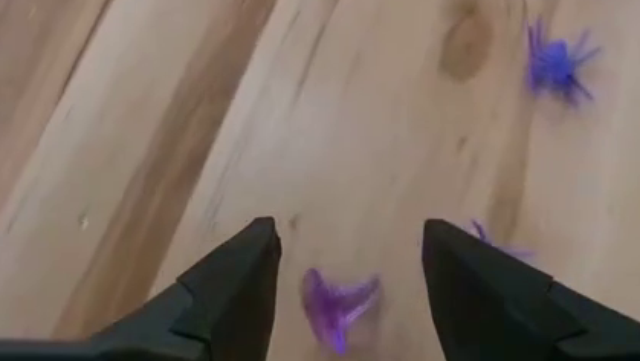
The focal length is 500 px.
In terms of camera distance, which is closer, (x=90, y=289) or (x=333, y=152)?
(x=90, y=289)

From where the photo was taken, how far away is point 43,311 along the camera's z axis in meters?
0.125

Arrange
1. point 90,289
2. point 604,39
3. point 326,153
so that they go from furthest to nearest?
point 604,39, point 326,153, point 90,289

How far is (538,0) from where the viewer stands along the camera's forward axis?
0.179 metres

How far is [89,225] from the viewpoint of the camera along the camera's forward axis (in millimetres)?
131

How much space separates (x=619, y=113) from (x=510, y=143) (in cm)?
4.8

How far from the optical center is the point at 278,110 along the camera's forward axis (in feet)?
0.488

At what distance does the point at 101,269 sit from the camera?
13.0 centimetres

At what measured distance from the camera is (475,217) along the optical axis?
159 millimetres

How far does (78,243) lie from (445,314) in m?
0.095

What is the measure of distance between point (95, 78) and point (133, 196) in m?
0.035

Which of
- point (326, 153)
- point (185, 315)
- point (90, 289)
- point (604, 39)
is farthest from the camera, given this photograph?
point (604, 39)

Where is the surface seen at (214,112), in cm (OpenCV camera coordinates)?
(-3.1, -2.0, 14.4)

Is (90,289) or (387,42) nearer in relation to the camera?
(90,289)

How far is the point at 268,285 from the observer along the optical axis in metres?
0.091

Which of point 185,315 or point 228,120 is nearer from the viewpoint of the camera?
point 185,315

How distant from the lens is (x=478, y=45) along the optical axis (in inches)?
6.67

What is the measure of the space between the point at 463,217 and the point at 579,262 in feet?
0.144

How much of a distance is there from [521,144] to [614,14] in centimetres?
7.0

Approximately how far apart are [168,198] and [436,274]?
0.078m

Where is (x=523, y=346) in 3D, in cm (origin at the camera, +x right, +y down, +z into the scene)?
(2.7, 2.2, 6.6)

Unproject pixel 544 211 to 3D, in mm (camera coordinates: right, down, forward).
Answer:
(74, 10, 165)

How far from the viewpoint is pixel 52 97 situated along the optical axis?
0.134 meters
